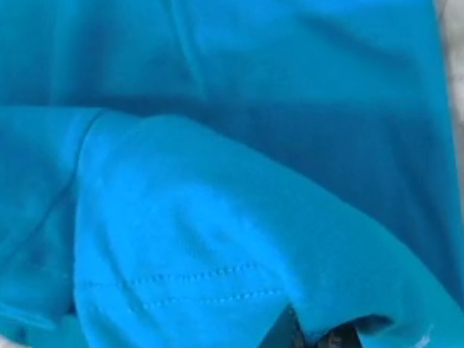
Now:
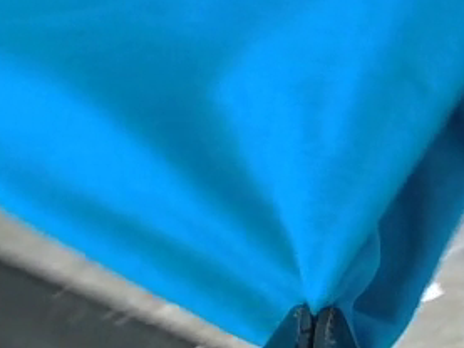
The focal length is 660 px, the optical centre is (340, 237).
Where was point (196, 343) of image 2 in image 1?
out of view
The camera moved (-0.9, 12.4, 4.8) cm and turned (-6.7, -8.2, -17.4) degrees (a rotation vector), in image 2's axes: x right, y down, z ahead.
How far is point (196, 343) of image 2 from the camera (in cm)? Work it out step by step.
In image 1: out of view, so can't triangulate
Depth by eye ≈ 36.3 cm
